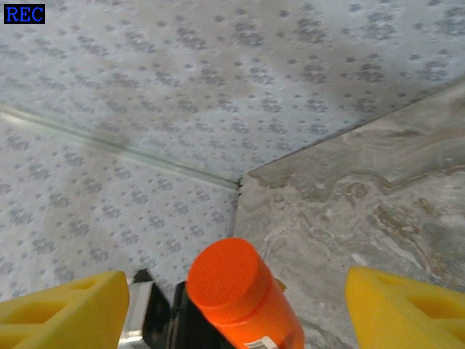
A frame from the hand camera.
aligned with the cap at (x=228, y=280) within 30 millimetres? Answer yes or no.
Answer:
No.
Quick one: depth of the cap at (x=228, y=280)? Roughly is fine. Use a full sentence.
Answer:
The z-distance from the camera to the cap at (x=228, y=280) is 172 millimetres.
